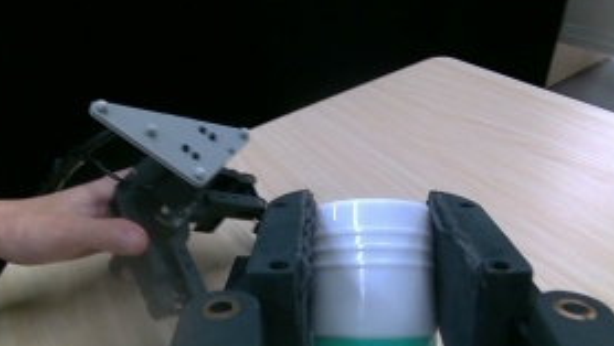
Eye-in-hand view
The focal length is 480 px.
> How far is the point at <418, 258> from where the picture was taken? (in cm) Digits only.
9.1
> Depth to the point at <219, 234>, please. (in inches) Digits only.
16.4
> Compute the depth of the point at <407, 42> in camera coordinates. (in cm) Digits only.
111.2
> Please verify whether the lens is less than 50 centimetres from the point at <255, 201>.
yes
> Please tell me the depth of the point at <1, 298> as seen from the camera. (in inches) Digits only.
15.4
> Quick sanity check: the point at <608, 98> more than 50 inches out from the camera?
yes
